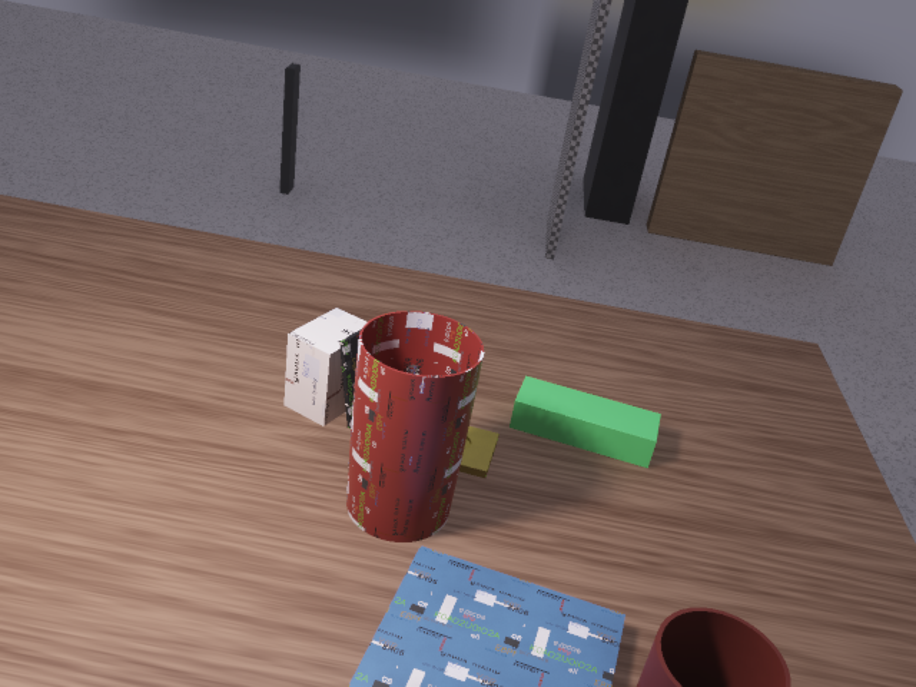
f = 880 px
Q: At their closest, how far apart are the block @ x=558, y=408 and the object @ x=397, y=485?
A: 0.117 m
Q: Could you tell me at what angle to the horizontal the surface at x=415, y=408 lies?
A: 89 deg
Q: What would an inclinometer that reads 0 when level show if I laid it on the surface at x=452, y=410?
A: 89 deg
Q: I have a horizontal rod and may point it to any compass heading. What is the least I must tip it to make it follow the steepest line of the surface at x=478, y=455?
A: 0 deg
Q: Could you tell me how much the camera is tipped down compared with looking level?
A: 31 deg
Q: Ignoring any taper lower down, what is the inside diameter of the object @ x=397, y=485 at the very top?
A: 0.088 m
